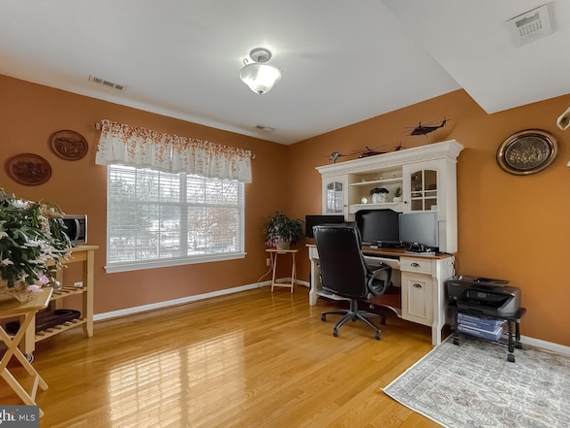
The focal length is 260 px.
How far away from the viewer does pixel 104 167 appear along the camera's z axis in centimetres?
306

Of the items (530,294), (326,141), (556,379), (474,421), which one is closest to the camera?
(474,421)

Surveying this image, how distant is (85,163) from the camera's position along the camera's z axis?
9.64ft

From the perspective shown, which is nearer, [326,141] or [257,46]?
[257,46]

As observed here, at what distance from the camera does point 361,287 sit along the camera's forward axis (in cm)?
256

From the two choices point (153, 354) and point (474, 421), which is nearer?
point (474, 421)

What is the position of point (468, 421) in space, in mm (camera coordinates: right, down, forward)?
(1041, 1179, 1522)

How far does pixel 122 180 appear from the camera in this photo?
3.21 meters

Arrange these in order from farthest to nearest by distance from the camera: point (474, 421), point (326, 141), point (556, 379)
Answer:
point (326, 141), point (556, 379), point (474, 421)

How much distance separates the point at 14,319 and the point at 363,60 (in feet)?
13.2

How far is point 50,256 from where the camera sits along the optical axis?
1.54 metres

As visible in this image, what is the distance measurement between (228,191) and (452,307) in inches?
128

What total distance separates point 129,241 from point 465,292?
3679 mm

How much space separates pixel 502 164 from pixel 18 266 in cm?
384

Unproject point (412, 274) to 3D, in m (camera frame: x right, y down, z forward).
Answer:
(1.27, 0.60, 2.66)

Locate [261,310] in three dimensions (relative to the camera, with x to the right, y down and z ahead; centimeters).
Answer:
(-31, 123, 337)

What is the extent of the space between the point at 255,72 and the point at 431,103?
7.29 ft

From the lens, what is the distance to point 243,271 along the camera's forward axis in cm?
431

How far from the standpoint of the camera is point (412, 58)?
91.9 inches

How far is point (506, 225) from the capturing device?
2.64m

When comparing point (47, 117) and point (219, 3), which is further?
point (47, 117)

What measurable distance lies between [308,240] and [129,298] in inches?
107

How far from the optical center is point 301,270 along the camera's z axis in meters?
4.66
